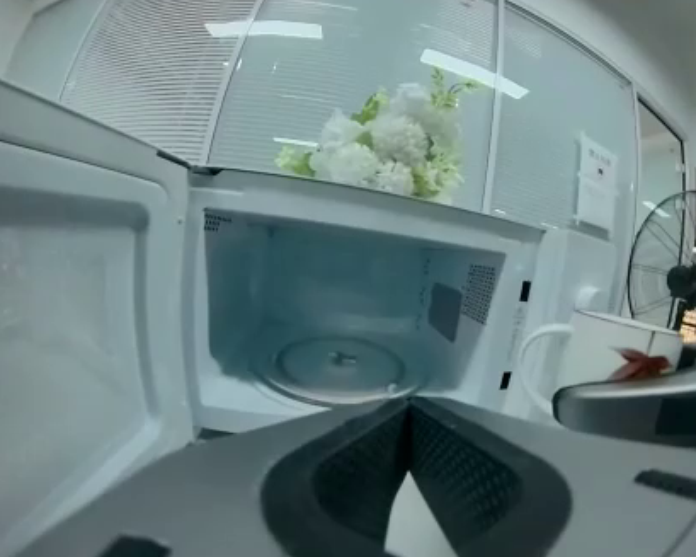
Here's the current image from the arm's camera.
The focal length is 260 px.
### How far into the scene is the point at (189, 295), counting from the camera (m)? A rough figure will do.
0.21 metres.

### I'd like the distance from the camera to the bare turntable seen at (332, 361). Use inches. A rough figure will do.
14 inches.

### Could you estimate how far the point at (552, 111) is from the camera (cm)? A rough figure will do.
83 centimetres.

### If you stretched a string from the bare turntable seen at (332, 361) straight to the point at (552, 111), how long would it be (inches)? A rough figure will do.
55 inches.

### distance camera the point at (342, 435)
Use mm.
74 millimetres.

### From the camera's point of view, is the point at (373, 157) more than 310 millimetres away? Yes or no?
No.

